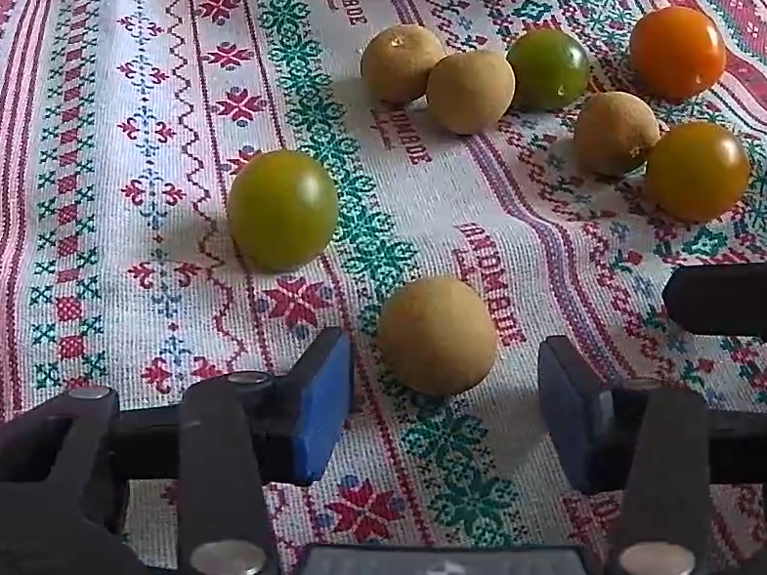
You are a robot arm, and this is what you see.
<question>Moving the center of a region of interest from the green tomato at <283, 193> over to the tan round fruit at <436, 325>, is the horizontal move to the right or left?</question>
<answer>right</answer>
<question>With scissors working down from the picture's top, which of the orange tomato at <674, 43> or the tan round fruit at <436, 325> do they reach first?</question>
<answer>the orange tomato</answer>
<question>Imagine showing someone this image flipped left-to-right; which object would they see farther right, the orange tomato at <674, 43> or the green tomato at <283, 193>?</question>
<answer>the green tomato</answer>
<question>If a cursor moved straight across the picture from left to right, would it pass the orange tomato at <674, 43> before the tan round fruit at <436, 325>?</question>
<answer>no</answer>
<question>Would the orange tomato at <674, 43> need a longer hook than the tan round fruit at <436, 325> to pull it in to the camera?</question>
<answer>yes</answer>
<question>A helper must lay a rope straight from the camera to one object. Which requires the longest rope, the tan round fruit at <436, 325> or the orange tomato at <674, 43>?</question>
<answer>the orange tomato</answer>
